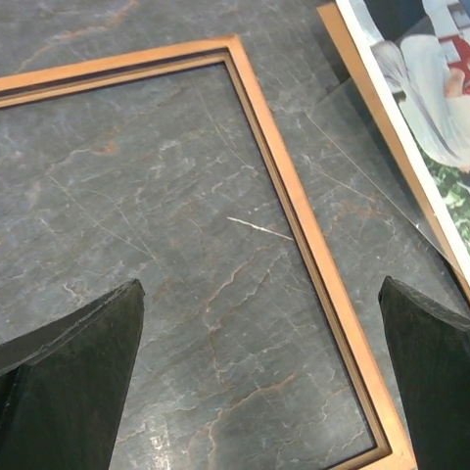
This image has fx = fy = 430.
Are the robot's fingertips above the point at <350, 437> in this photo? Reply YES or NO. YES
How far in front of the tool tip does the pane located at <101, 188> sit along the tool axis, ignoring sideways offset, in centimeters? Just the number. 20.1
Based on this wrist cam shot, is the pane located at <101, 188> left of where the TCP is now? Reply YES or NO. YES
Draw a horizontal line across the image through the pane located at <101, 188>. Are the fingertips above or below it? below
